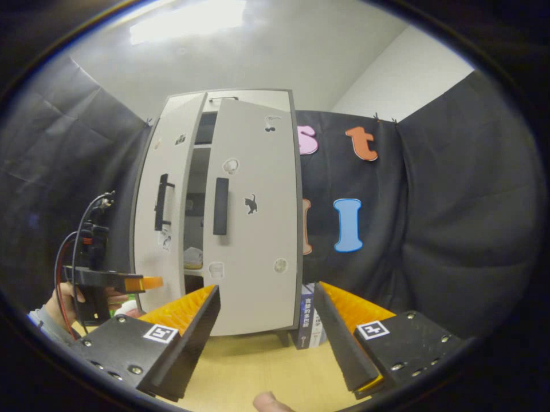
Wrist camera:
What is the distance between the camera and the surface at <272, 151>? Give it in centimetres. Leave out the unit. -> 50.3
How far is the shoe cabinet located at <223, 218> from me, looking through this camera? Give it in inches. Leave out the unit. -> 15.2
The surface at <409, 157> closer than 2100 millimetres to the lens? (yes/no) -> Yes
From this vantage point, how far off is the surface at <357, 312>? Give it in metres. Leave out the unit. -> 0.092
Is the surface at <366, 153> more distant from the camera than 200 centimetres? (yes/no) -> No
